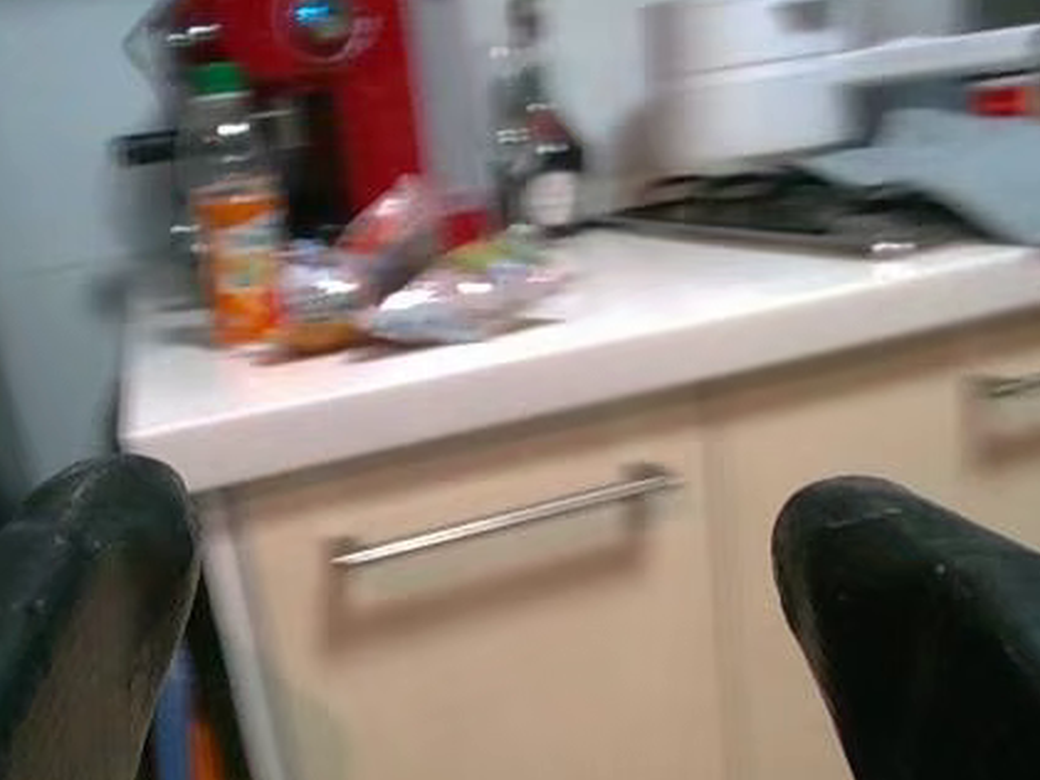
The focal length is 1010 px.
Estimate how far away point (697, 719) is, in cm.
63.6
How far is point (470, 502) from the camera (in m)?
0.553
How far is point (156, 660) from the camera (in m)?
0.093
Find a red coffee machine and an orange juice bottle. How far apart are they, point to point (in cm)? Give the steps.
Red coffee machine: at (349, 43), depth: about 81.4 cm
Orange juice bottle: at (228, 174), depth: about 63.8 cm
Difference across the image: about 16.3 cm
Depth difference = 81.4 - 63.8 = 17.6 cm
Distance = sqrt(difference across the image^2 + depth difference^2) = sqrt(16.3^2 + 17.6^2) = 24.0 cm
